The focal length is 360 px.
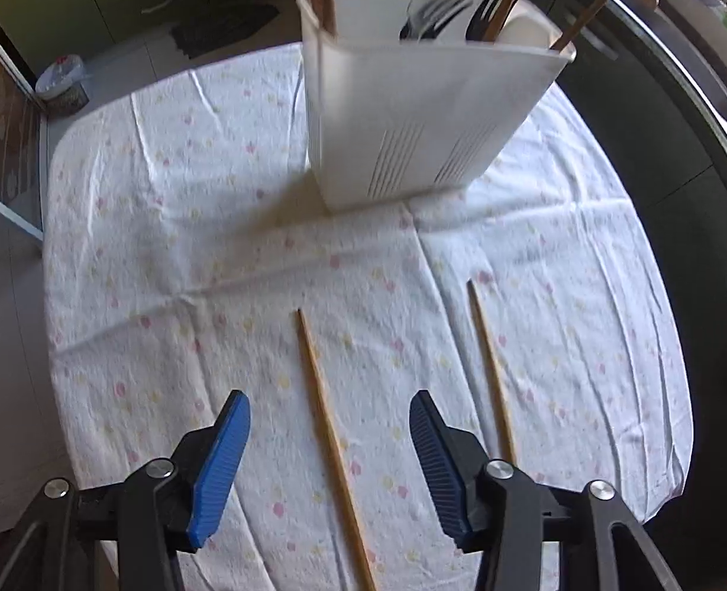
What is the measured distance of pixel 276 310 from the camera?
24.7cm

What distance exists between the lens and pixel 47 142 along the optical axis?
3.269ft

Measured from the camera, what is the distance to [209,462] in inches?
2.93

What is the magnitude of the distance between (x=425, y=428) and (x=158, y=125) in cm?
33.6

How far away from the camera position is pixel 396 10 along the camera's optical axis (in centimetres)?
15.5

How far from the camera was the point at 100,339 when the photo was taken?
8.70 inches

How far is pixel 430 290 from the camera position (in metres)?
0.264

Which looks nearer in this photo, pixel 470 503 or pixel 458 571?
pixel 470 503

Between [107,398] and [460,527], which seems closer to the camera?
[460,527]

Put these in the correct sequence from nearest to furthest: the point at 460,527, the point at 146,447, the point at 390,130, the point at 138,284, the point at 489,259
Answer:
the point at 460,527, the point at 390,130, the point at 146,447, the point at 138,284, the point at 489,259

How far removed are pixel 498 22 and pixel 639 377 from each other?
12.70 inches

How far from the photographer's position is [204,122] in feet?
0.920

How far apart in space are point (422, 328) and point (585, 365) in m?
0.155

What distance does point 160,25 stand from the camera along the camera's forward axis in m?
1.143

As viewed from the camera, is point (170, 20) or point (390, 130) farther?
point (170, 20)

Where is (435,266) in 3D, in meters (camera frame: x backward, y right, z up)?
(-0.269, 0.054, 0.022)

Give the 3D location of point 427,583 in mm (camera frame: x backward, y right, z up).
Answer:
(-209, 55, -215)

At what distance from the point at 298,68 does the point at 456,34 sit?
0.621 ft

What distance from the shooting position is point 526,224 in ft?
0.953

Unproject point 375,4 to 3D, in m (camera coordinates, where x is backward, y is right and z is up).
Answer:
(-0.148, 0.011, 0.155)

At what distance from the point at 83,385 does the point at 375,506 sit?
237 mm

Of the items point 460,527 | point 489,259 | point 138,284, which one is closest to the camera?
point 460,527

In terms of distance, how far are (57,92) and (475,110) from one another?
1.640 meters
